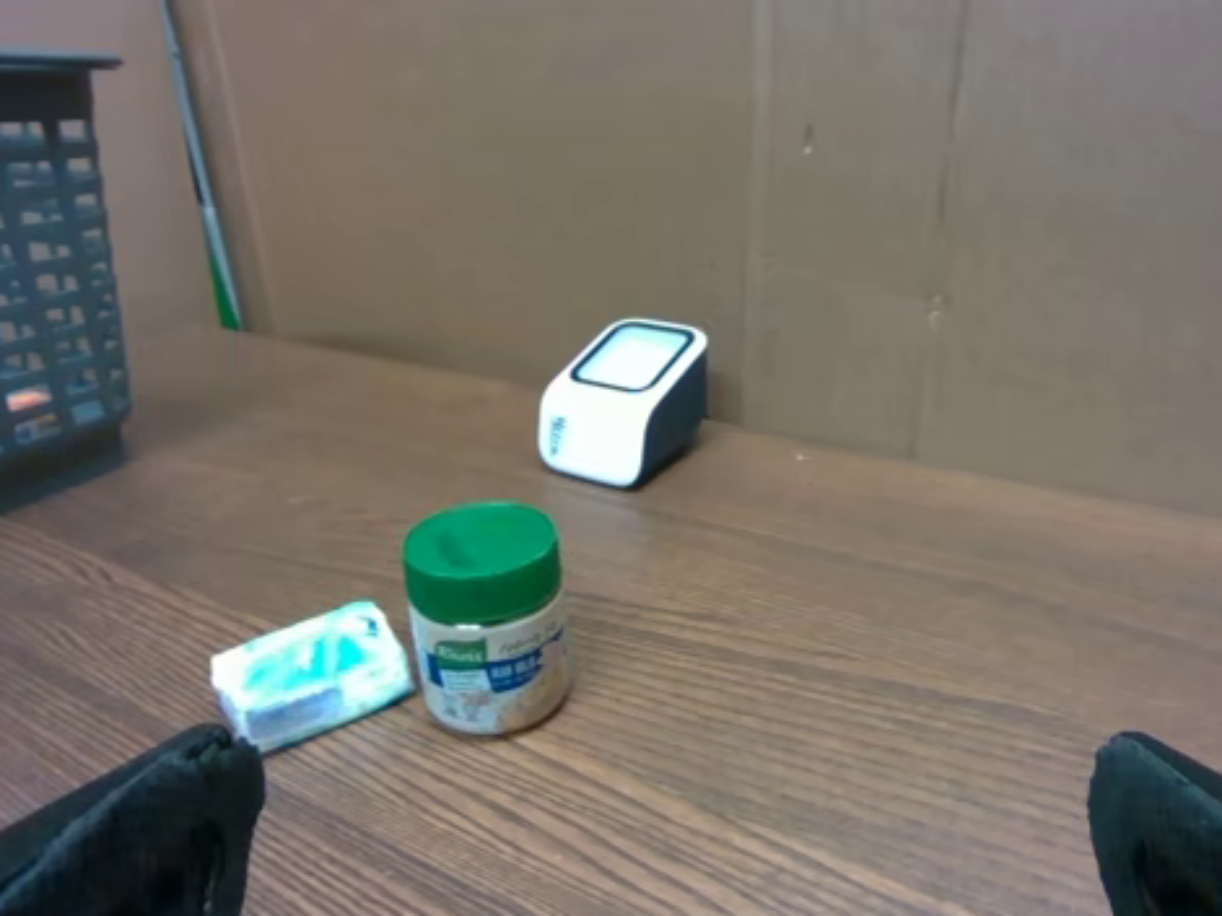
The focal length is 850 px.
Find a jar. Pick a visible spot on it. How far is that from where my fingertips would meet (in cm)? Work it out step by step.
Where the fingertips would meet: pixel (688, 773), depth ≈ 9.5 cm
Jar: pixel (481, 548), depth ≈ 35.5 cm
Ahead = object depth - fingertip depth = 35.5 - 9.5 = 26.0 cm
Right of the fingertips ≈ -8.8 cm
Down from the fingertips ≈ 0.1 cm
Straight-line distance = √(ahead² + right² + down²) = √(26.0² + (-8.8)² + 0.1²) = 27.4 cm
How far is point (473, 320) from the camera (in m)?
0.837
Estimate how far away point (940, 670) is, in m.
0.413
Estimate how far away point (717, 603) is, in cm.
46.6
